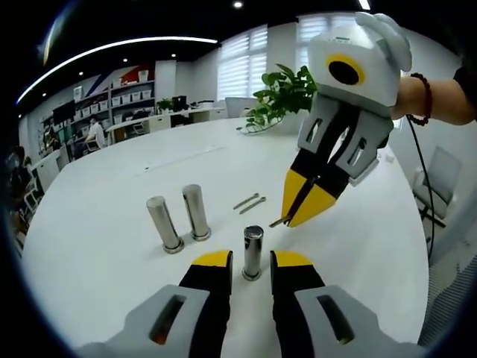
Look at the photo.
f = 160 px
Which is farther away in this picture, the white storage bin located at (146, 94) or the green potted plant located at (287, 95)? the white storage bin
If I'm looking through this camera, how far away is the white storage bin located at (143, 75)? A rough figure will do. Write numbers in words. three thousand four hundred thirty millimetres
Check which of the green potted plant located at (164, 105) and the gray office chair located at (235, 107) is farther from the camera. the green potted plant
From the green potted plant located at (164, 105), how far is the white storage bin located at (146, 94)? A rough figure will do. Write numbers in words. two thousand one hundred twenty-one millimetres
